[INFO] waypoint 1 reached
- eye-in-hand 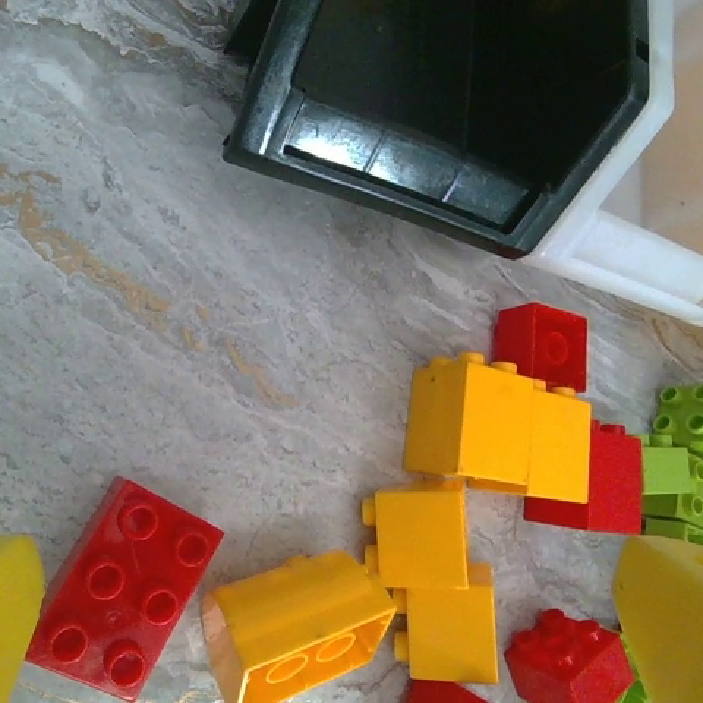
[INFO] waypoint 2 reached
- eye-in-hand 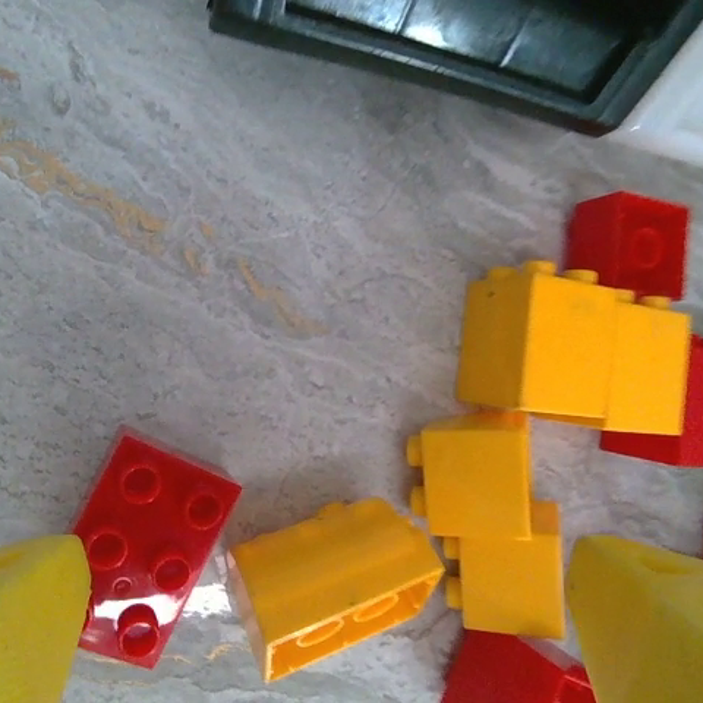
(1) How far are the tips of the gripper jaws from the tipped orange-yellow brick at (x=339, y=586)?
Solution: Roughly 49 mm.
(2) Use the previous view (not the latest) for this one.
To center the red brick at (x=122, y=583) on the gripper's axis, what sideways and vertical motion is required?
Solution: Left 51 mm / down 43 mm.
